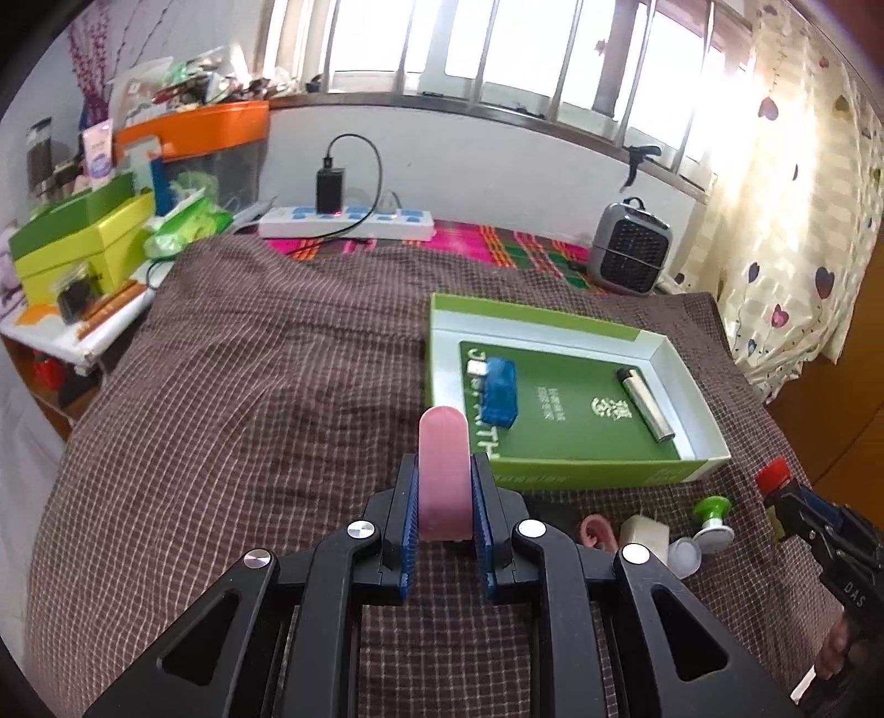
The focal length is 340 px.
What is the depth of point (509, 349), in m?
0.280
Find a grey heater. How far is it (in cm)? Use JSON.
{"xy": [630, 245], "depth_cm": 39.8}
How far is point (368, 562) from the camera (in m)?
0.070
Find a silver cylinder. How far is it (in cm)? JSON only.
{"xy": [630, 377], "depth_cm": 27.0}
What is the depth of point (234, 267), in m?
0.292
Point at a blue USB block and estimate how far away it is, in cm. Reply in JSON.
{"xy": [498, 410], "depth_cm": 21.2}
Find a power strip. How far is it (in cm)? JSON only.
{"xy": [283, 222], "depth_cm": 40.5}
